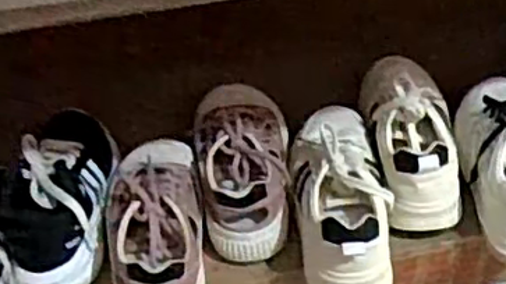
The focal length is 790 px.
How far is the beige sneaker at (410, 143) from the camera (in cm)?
87.1
